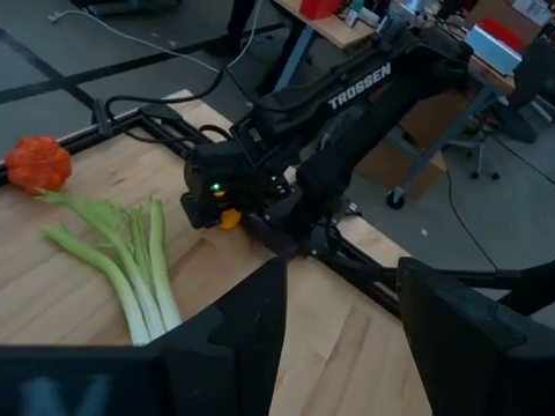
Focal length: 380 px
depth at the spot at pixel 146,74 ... 2.39 metres.
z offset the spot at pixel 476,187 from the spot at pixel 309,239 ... 2.50 metres.
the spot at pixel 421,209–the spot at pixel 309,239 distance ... 2.13 metres.
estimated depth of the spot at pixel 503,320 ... 0.06 metres.
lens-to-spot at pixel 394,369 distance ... 0.61 metres.
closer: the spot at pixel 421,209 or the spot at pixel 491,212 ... The spot at pixel 421,209.
